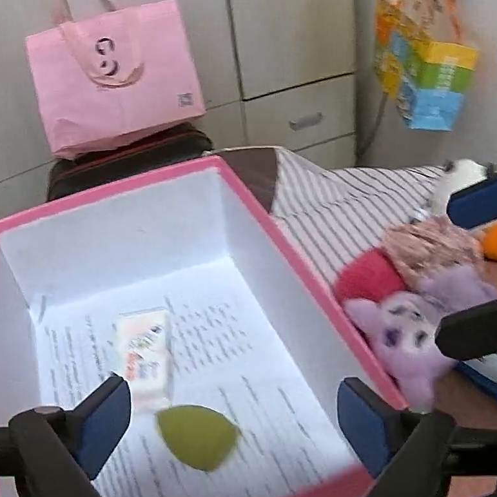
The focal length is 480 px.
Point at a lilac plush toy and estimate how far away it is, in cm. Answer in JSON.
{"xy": [401, 325], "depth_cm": 33.6}
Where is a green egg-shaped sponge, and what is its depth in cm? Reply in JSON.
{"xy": [200, 436], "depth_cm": 31.6}
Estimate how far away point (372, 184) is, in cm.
59.4
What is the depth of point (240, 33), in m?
1.027
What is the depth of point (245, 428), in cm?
32.5
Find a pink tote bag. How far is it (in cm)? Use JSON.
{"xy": [114, 78], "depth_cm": 86.2}
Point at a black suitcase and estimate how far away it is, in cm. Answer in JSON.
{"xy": [175, 145], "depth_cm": 95.0}
